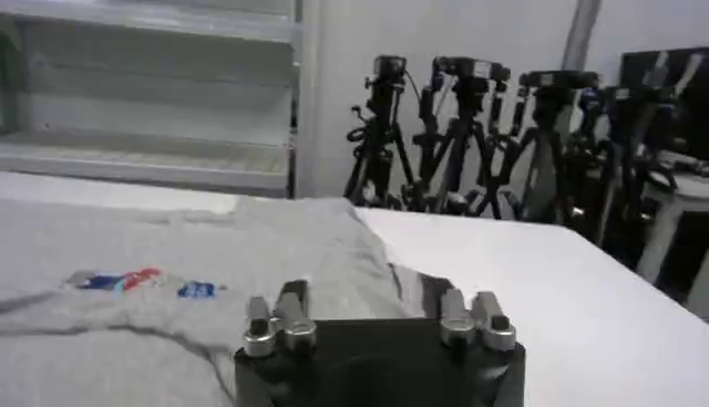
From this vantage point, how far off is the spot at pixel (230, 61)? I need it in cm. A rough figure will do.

121 cm from the camera.

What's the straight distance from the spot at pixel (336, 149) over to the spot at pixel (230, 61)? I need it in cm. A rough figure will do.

Straight line: 51 cm.

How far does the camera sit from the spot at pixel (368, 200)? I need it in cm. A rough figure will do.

About 109 cm.

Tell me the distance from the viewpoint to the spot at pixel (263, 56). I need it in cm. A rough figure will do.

The camera is 121 cm from the spot at pixel (263, 56).

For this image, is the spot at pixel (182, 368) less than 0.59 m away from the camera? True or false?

True

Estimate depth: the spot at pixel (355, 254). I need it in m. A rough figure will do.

The camera is 0.40 m from the spot at pixel (355, 254).

